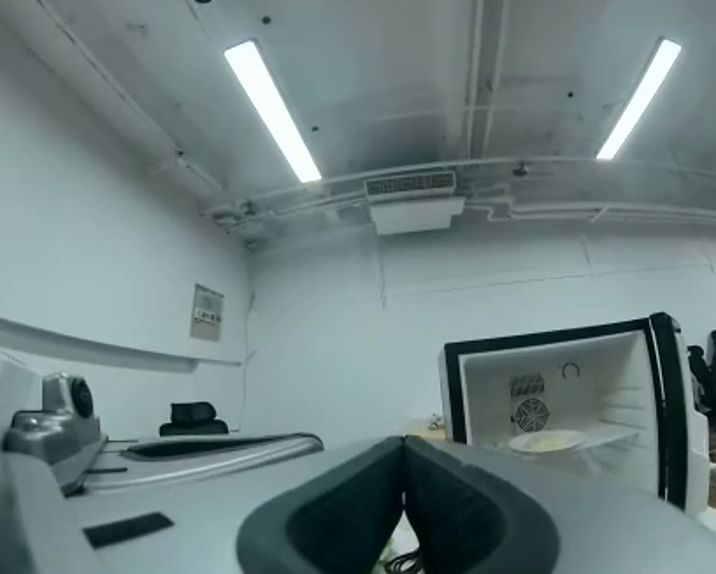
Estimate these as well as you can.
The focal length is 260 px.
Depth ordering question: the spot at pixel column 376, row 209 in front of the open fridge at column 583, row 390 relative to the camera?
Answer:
no
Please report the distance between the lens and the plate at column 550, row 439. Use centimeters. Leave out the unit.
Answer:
38.0
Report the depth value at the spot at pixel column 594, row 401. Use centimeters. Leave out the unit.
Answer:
43.4
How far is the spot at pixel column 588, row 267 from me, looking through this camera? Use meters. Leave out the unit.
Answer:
2.329
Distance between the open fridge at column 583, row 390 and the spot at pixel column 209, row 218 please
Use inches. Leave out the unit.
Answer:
129.9
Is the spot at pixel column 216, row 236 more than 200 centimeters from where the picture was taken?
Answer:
yes
